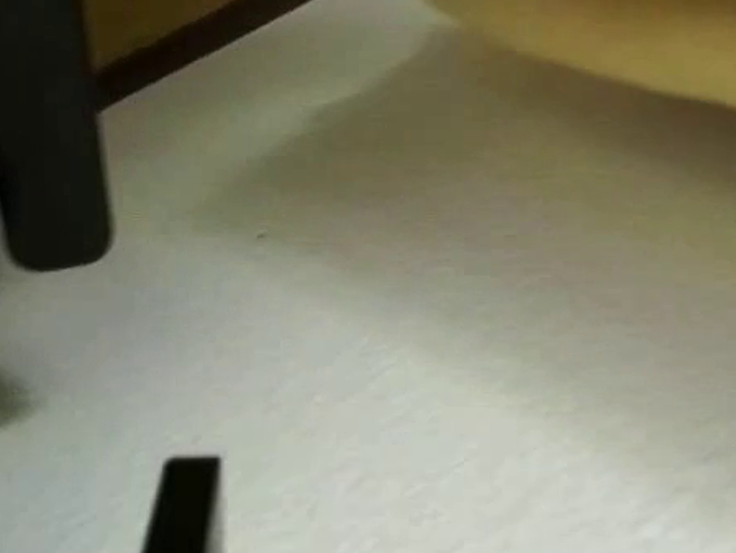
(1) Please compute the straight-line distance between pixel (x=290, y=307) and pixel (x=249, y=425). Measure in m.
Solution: 0.101 metres
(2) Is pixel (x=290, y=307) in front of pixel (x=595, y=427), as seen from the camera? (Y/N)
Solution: N
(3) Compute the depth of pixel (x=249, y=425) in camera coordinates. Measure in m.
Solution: 0.570 metres
